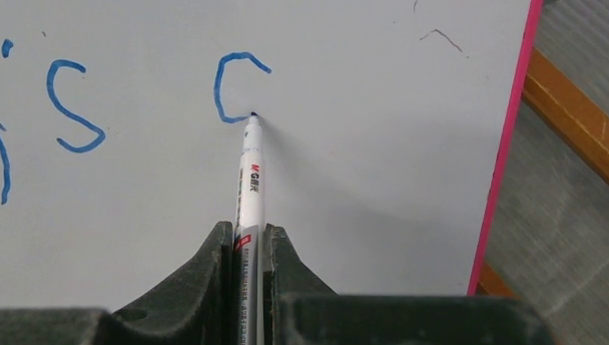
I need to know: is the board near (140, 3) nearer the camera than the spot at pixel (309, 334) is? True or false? False.
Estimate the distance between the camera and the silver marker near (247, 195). 0.151 meters.
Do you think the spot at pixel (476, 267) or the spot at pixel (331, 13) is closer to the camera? The spot at pixel (331, 13).
